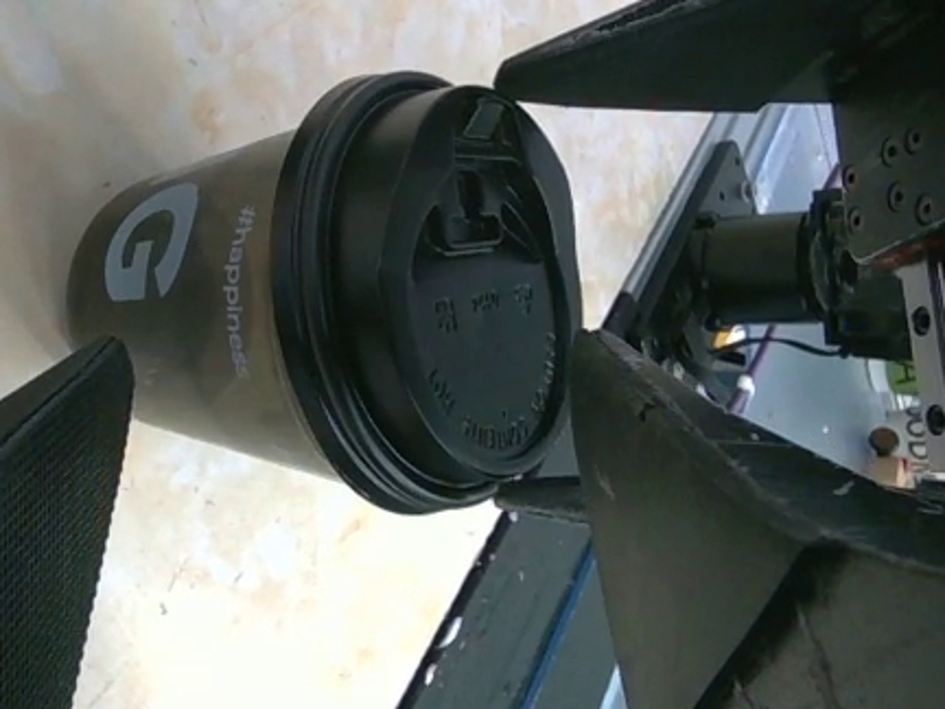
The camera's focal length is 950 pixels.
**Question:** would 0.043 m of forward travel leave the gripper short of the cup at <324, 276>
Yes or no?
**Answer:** No

